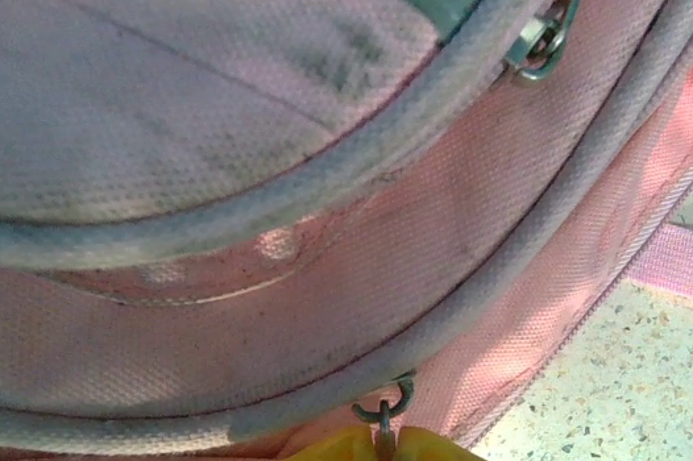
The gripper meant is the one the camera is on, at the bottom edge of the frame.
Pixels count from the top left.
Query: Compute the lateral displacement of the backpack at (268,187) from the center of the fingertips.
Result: 1.6 cm to the left.
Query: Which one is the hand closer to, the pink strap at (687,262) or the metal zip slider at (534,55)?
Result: The metal zip slider.
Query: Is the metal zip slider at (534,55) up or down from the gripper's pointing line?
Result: Up.
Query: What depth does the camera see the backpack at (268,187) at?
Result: Around 6.8 cm.
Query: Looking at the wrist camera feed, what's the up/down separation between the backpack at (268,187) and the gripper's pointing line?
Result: 5.2 cm up.
